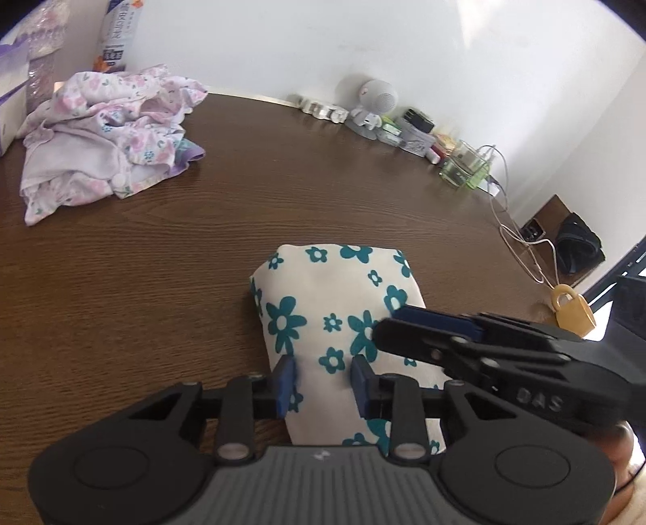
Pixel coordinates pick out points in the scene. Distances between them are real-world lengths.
how far away is point <540, 295> from point <217, 248>
No need to be exact.
Answer:
66 centimetres.
how far away is point <198, 141> from point <87, 163>
No need to be exact.
Answer:
17 centimetres.
how far away is point <478, 122> from point <291, 74>
No need to be exact.
Answer:
63 centimetres.
I need to know which of point <291, 74> and point <217, 248> is farther from the camera.
Answer:
Point <291, 74>.
I'd like the distance from the camera to point <478, 122>. No need to be exact.
Answer:
75 centimetres.
In this image, is point <540, 295> over 37 centimetres away from the camera?
Answer:
Yes.
